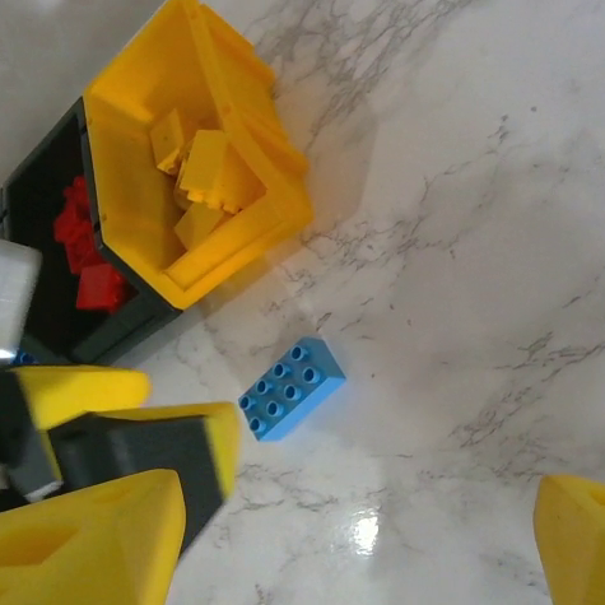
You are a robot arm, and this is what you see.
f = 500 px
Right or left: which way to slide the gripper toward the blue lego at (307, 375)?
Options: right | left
left
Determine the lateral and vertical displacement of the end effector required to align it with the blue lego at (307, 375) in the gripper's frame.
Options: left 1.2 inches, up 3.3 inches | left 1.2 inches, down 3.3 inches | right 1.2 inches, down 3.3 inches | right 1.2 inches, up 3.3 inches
left 1.2 inches, down 3.3 inches
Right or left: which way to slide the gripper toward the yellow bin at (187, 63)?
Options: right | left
left
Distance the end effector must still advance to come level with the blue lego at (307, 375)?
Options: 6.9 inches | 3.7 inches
6.9 inches
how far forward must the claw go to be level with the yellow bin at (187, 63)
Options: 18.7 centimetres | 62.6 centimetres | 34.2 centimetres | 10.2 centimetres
34.2 centimetres
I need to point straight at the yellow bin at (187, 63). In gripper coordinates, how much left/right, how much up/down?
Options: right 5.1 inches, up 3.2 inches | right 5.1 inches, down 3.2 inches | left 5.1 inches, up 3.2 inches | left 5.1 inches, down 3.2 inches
left 5.1 inches, up 3.2 inches
